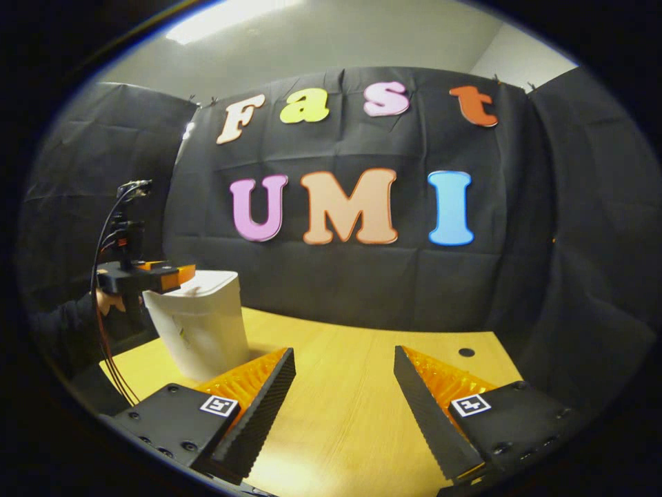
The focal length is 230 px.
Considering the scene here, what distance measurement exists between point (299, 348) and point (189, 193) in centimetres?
105.5

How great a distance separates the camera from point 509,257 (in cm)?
60.4

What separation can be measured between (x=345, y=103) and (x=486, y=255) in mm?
877

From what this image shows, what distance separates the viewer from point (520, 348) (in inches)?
22.86

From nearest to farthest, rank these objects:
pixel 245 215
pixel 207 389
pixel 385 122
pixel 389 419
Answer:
pixel 207 389
pixel 389 419
pixel 385 122
pixel 245 215

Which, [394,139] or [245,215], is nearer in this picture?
[394,139]

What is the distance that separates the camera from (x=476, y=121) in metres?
0.62

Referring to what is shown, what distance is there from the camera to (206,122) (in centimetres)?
103.8

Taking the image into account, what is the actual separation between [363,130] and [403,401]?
97.4cm

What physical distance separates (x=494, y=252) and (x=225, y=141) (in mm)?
1324

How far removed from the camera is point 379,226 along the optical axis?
756mm

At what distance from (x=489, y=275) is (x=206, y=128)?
1.62 meters

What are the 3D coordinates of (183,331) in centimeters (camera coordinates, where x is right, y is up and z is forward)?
(-30.4, -18.0, 35.9)

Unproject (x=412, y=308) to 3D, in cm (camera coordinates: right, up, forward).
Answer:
(28.7, -23.5, 73.4)

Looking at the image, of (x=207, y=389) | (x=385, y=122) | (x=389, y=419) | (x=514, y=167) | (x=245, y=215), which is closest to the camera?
(x=207, y=389)

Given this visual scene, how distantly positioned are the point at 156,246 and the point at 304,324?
3.288ft

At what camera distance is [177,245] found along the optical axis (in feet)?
3.49

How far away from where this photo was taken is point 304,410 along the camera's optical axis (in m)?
0.35

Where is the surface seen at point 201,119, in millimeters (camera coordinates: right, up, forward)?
(-841, 968, 1061)

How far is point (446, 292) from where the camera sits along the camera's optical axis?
68.8cm

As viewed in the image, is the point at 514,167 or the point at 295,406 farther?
the point at 514,167

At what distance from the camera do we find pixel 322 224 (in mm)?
820

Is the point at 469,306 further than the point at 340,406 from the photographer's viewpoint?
Yes
